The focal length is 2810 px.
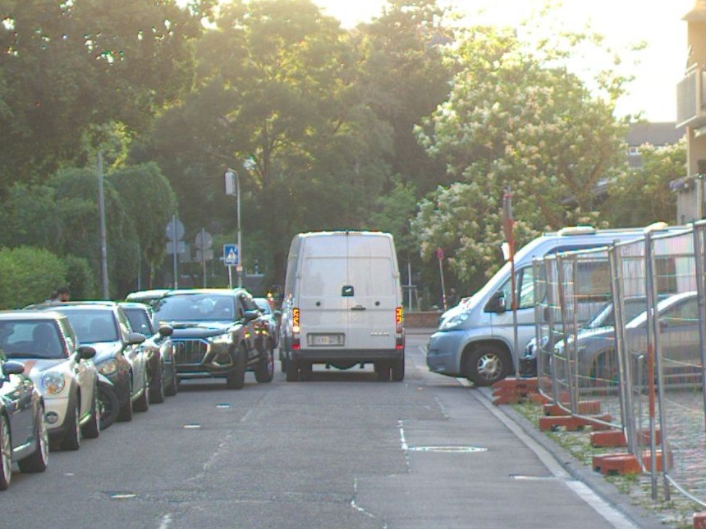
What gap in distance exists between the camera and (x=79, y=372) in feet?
92.7

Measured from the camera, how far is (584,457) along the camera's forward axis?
1059 inches

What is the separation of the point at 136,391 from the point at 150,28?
22.7 meters

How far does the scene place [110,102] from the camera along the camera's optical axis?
5376cm

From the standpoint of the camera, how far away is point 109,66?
52.2 m

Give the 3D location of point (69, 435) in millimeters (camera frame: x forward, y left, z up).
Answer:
(25251, 2538, -1519)

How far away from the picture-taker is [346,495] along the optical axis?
72.1 feet

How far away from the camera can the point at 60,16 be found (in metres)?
52.3

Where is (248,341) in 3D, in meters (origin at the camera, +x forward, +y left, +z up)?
(44.13, 1.64, -1.21)

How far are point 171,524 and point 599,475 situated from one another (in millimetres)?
6625

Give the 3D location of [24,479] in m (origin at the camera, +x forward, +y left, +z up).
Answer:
(22.58, 2.63, -1.71)

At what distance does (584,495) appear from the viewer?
2220 cm

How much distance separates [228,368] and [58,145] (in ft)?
37.8

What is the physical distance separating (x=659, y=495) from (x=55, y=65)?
3163 cm

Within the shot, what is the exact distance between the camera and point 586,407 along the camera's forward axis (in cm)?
3490

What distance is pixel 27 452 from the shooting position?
22.5 m

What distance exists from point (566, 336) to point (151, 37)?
17940mm

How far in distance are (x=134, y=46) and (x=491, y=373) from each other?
11128mm
